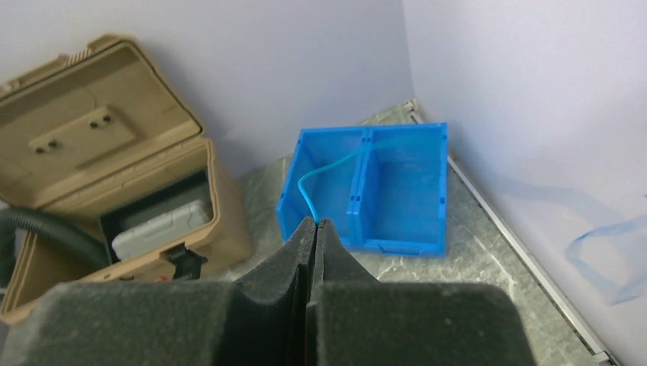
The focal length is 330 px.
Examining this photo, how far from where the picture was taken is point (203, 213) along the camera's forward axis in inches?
25.66

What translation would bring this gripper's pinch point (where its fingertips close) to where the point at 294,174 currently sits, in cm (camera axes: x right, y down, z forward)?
(-6.5, -3.3, 52.6)

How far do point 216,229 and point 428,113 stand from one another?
548mm

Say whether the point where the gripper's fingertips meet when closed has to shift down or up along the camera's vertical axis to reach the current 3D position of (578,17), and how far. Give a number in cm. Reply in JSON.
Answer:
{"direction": "up", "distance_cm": 16.9}

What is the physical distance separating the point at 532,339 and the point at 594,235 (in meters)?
0.193

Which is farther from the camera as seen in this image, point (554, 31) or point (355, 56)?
point (355, 56)

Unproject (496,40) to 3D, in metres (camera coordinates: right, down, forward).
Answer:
(0.218, -0.184, 0.428)

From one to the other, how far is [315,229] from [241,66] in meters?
0.613

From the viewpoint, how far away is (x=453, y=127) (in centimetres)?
68.8

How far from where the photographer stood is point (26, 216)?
66.7 centimetres

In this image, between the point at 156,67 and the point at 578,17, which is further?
the point at 156,67

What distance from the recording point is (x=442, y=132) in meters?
0.614

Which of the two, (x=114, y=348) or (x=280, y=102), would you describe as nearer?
(x=114, y=348)

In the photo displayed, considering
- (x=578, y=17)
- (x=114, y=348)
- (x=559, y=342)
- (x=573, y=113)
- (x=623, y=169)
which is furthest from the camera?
(x=559, y=342)

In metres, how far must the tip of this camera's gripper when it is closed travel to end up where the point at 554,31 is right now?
0.344

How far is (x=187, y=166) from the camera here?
0.725 m

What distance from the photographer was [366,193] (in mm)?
622

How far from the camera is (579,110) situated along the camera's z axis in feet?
1.140

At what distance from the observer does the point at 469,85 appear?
21.57 inches

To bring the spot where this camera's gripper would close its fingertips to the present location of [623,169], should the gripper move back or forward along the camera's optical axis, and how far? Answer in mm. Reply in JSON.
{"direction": "forward", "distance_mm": 177}

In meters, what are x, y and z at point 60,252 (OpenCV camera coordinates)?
(-0.600, 0.158, 0.731)

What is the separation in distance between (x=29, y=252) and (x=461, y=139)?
916 mm

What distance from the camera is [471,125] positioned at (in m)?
0.602

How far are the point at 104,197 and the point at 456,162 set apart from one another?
0.772 m

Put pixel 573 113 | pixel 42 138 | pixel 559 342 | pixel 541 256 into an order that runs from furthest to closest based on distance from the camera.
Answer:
pixel 42 138 > pixel 541 256 > pixel 559 342 > pixel 573 113

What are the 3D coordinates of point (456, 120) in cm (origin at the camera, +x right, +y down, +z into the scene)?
(25.3, -12.0, 65.6)

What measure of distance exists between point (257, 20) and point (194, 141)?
0.280 meters
